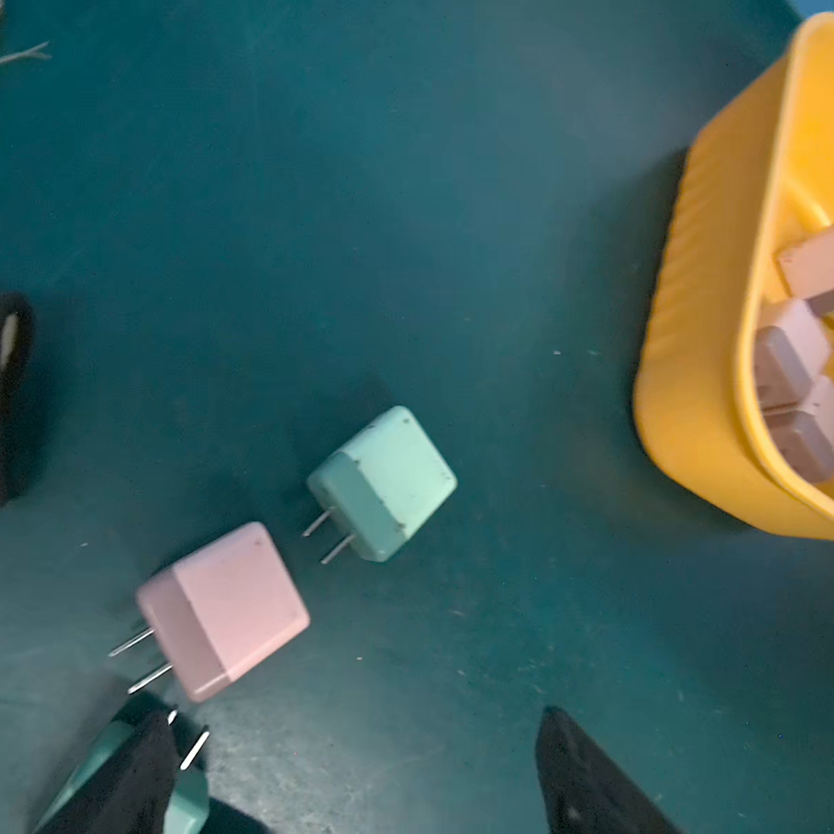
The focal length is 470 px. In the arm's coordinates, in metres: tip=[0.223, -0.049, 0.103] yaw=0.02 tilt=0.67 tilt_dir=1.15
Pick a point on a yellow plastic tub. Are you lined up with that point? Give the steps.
Yellow plastic tub: pixel (693, 419)
Spot straight below the gripper: (292, 622)
Offset right in the image ~ 0.170 m
Offset up in the image ~ 0.072 m
Image right, in the arm's axes = (cos(yaw), sin(yaw)) = (cos(0.02), sin(0.02)) = (1.000, 0.020)
Image up, in the arm's axes = (-sin(yaw), cos(yaw)) = (-0.020, 1.000)
Move = offset right * image right + offset up * image up = 0.170 * (1.000, 0.020) + 0.072 * (-0.020, 1.000) = (0.169, 0.075) m
Target = tip + move = (0.223, -0.049) + (0.169, 0.075) = (0.392, 0.026) m
Distance to move = sqrt(0.169**2 + 0.075**2) = 0.185 m
Lined up (within 0.02 m)? 0.185 >= 0.02, so no
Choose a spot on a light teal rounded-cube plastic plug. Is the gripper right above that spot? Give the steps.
Light teal rounded-cube plastic plug: pixel (383, 479)
Spot straight below the gripper: (292, 622)
Offset right in the image ~ 0.034 m
Offset up in the image ~ 0.046 m
Image right, in the arm's axes = (cos(yaw), sin(yaw)) = (cos(0.02), sin(0.02)) = (1.000, 0.020)
Image up, in the arm's axes = (-sin(yaw), cos(yaw)) = (-0.020, 1.000)
Move = offset right * image right + offset up * image up = 0.034 * (1.000, 0.020) + 0.046 * (-0.020, 1.000) = (0.033, 0.047) m
Target = tip + move = (0.223, -0.049) + (0.033, 0.047) = (0.256, -0.002) m
Distance to move = sqrt(0.033**2 + 0.047**2) = 0.057 m
Lined up (within 0.02 m)? 0.057 >= 0.02, so no
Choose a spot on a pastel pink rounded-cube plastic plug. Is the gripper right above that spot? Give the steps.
Pastel pink rounded-cube plastic plug: pixel (235, 605)
Spot straight below the gripper: (292, 622)
Offset right in the image ~ -0.019 m
Offset up in the image ~ 0.006 m
Image right, in the arm's axes = (cos(yaw), sin(yaw)) = (cos(0.02), sin(0.02)) = (1.000, 0.020)
Image up, in the arm's axes = (-sin(yaw), cos(yaw)) = (-0.020, 1.000)
Move = offset right * image right + offset up * image up = -0.019 * (1.000, 0.020) + 0.006 * (-0.020, 1.000) = (-0.019, 0.006) m
Target = tip + move = (0.223, -0.049) + (-0.019, 0.006) = (0.204, -0.043) m
Distance to move = sqrt((-0.019)**2 + 0.006**2) = 0.01992 m
Lined up (within 0.02 m)? 0.01992 < 0.02, so yes
